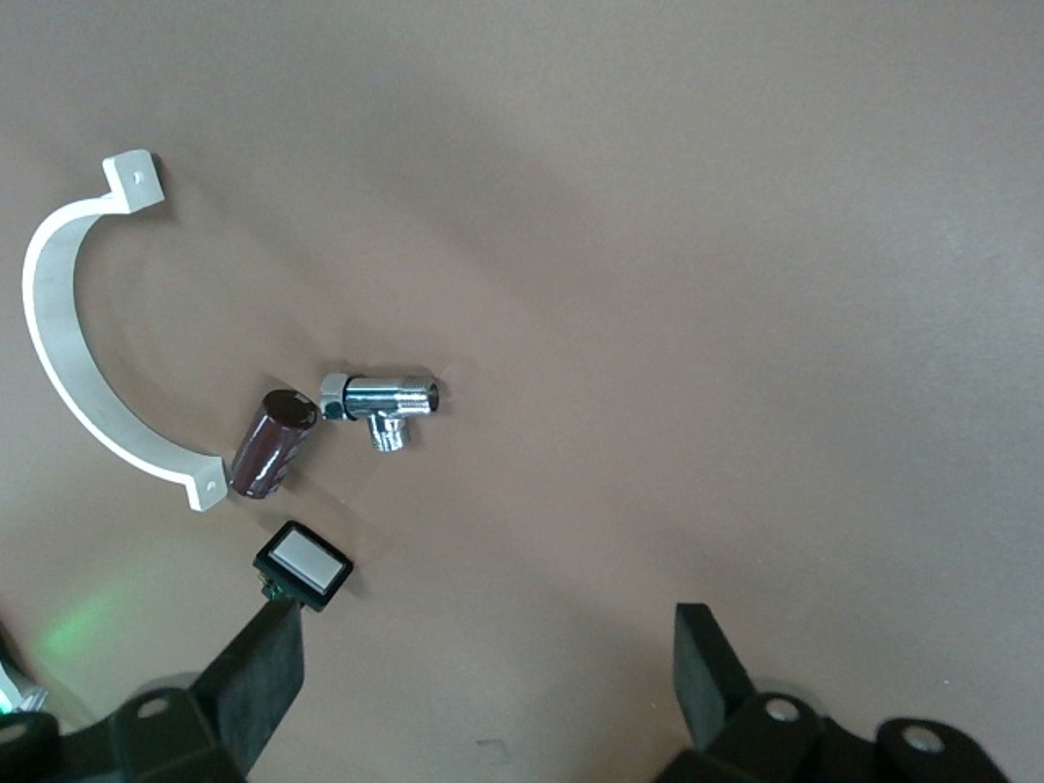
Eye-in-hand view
Measured across, the dark cylinder comes to 1.1 inches.
The direct distance between the curved white bracket at [66, 351] and the dark cylinder at [269, 441] works out to 5.7 inches.
Looking at the white-faced switch and the chrome fitting, what sits nearer the lens is the chrome fitting.
From one end to the other, the dark cylinder is roughly 2.6 inches.
